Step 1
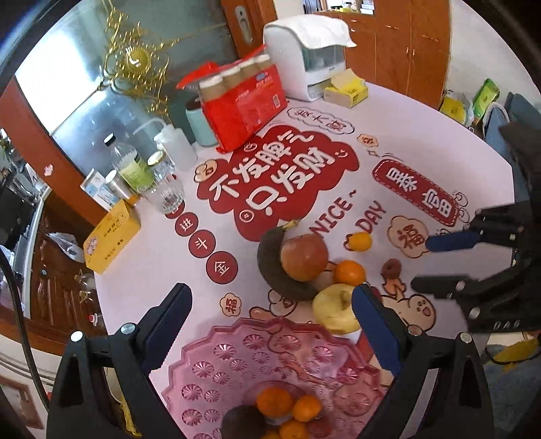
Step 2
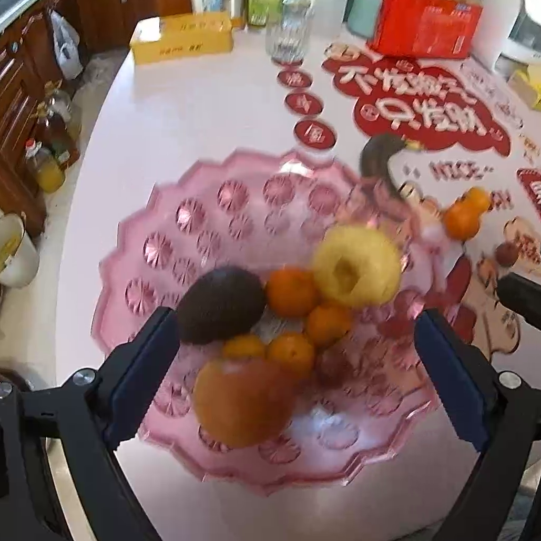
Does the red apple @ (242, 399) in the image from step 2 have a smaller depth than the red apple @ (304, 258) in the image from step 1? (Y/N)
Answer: Y
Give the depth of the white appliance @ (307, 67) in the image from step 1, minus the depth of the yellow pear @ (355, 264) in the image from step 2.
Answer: 0.231 m
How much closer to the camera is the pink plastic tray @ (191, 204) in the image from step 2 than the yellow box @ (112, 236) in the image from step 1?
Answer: 0.108 m
